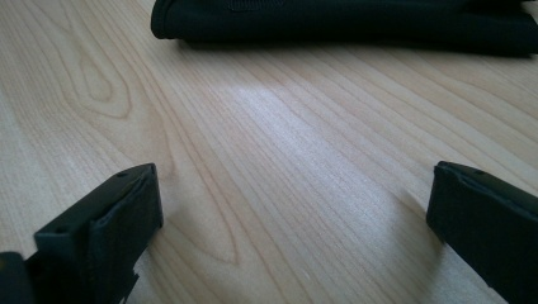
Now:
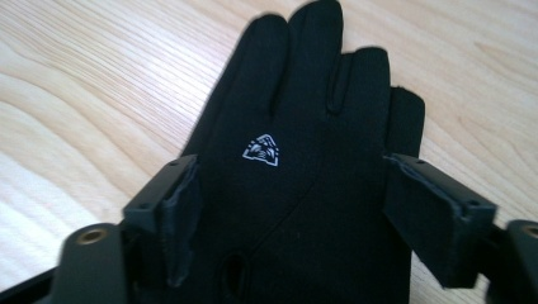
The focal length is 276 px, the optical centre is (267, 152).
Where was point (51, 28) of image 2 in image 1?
out of view
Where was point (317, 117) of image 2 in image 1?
out of view
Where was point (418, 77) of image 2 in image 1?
out of view
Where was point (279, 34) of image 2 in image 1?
out of view
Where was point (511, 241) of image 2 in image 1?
on the gripper
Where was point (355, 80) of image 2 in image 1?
out of view
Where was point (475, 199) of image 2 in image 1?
on the gripper
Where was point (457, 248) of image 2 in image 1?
on the gripper
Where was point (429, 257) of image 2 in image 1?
on the gripper
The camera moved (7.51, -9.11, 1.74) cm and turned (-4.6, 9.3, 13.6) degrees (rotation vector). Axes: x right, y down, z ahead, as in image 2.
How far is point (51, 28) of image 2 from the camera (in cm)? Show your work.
Same point in image 1: out of view, so can't triangulate
Depth ≈ 15.0 cm
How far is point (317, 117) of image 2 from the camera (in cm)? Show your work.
Same point in image 1: out of view, so can't triangulate
Depth ≈ 12.5 cm
